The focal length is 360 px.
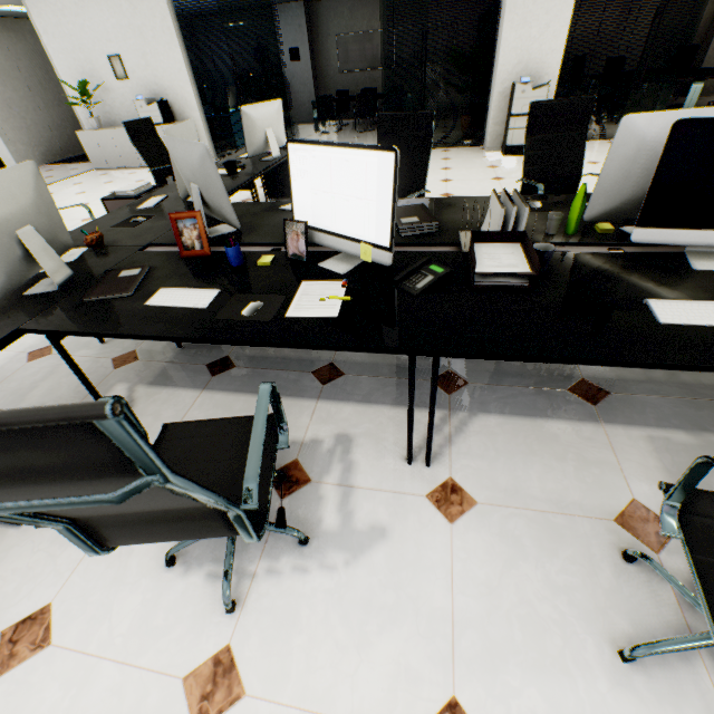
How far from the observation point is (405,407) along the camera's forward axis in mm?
1997

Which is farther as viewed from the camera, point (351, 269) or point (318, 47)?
point (318, 47)

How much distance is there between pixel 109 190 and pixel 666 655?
8999 mm

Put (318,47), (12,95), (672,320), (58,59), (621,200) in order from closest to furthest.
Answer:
(672,320) → (621,200) → (58,59) → (12,95) → (318,47)

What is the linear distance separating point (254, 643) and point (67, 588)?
81cm

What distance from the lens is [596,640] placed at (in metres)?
1.16

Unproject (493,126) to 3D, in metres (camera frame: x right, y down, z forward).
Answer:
(2.52, -4.25, 6.59)

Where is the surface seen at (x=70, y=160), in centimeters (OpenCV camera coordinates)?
(-808, -556, 1008)

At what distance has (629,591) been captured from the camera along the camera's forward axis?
49.4 inches

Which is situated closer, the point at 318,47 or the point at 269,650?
the point at 269,650

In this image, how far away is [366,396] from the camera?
6.84ft

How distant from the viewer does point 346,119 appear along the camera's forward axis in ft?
40.6

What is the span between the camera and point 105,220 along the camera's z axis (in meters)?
2.65

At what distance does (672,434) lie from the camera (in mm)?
1732

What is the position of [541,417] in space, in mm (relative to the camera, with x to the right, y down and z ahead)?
(967, 319, 1870)

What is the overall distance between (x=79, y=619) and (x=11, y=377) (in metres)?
1.99

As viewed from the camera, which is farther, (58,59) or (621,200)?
(58,59)

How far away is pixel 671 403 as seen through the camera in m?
1.88

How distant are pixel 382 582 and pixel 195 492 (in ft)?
3.17

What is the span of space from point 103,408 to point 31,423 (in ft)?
0.33

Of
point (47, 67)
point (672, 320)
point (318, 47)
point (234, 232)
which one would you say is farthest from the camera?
point (318, 47)

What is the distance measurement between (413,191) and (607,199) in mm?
1560

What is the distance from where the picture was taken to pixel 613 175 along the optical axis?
1578 mm
